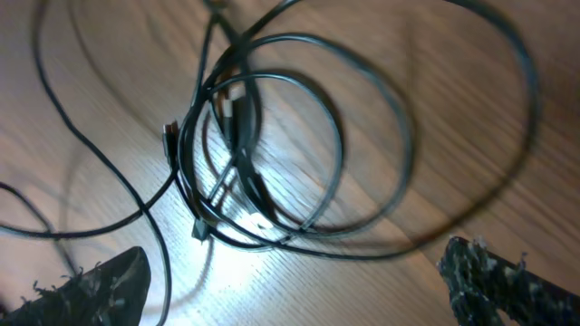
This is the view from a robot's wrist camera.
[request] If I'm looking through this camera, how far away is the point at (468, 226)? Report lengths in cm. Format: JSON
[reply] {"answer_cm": 18.3}
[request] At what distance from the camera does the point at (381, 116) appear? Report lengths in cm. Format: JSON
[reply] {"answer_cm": 18.9}
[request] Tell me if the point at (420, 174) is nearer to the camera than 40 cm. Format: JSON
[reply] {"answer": true}
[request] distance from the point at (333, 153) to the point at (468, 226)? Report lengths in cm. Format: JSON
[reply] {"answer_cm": 9.7}
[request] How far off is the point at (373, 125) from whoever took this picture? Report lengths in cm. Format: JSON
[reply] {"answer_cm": 19.2}
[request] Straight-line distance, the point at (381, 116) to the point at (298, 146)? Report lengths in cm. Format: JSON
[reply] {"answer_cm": 5.9}
